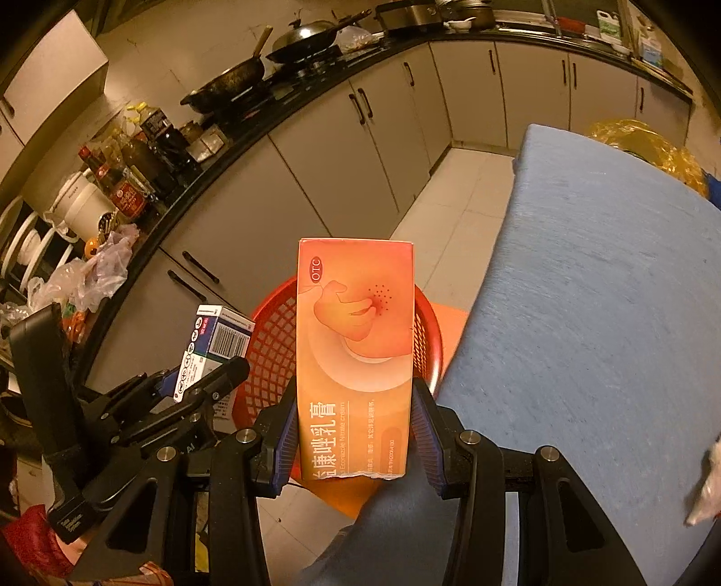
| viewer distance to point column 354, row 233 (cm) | 102.2 |
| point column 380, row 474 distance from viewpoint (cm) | 10.4 |
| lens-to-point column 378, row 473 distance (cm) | 10.4 |
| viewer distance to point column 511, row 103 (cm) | 94.5 |
